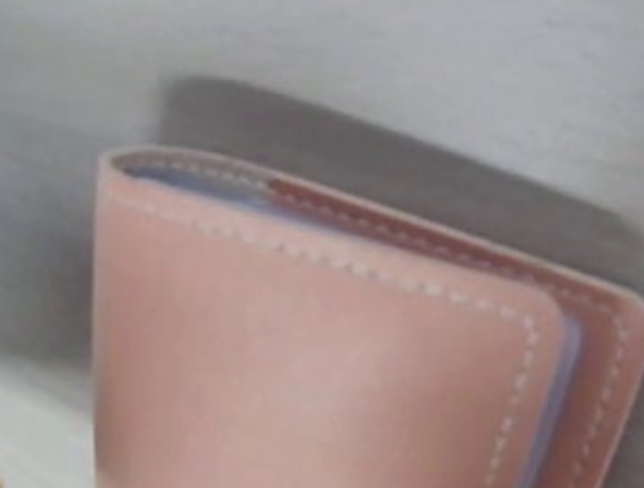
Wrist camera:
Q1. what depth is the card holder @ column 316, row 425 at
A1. 94 millimeters.

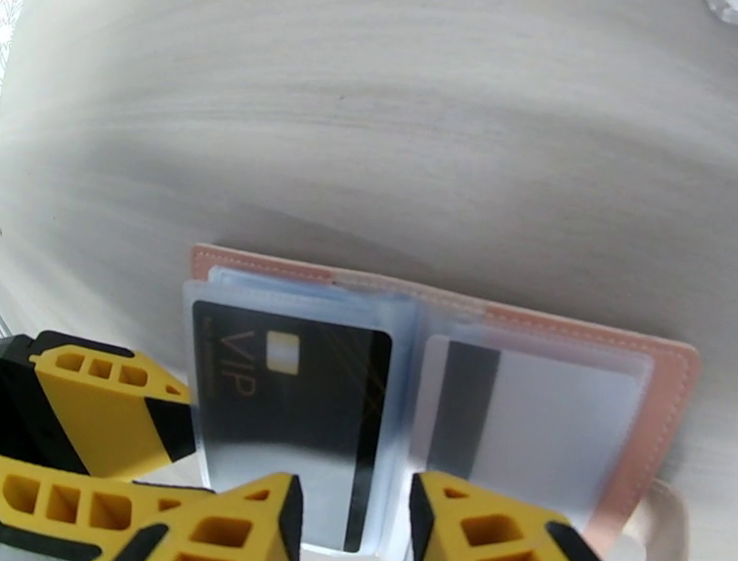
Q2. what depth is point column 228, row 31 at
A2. 118 millimeters.

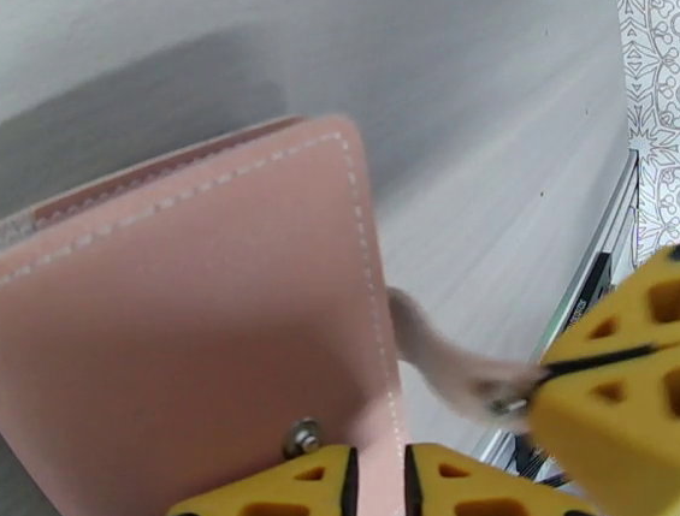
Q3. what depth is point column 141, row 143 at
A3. 84 millimeters.

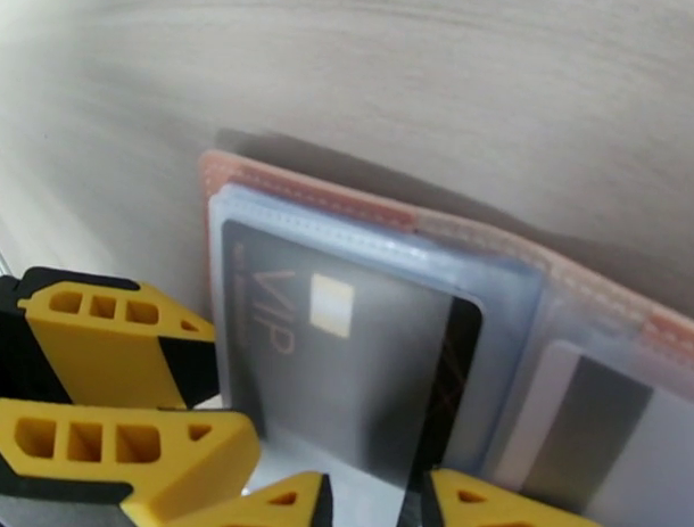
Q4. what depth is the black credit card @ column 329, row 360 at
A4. 92 millimeters.

